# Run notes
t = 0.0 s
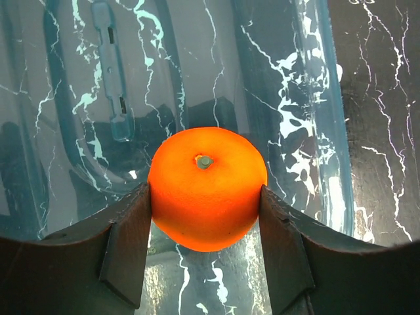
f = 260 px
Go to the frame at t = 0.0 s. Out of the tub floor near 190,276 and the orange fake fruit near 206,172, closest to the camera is the orange fake fruit.
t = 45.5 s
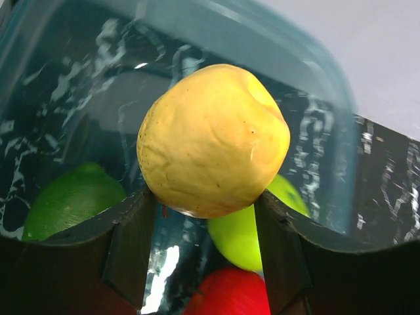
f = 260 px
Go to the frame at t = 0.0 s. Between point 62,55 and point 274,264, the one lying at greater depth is point 62,55.
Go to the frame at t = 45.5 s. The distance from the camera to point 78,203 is 16cm.
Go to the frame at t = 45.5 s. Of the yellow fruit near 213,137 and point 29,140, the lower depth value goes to the yellow fruit near 213,137.
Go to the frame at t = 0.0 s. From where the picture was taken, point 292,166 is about 20cm away.
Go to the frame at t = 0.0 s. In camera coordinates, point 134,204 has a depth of 11cm.
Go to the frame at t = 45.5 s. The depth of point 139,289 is 10cm.
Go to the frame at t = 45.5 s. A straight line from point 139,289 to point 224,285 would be 10cm long.
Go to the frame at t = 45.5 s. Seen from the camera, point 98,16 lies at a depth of 23cm.
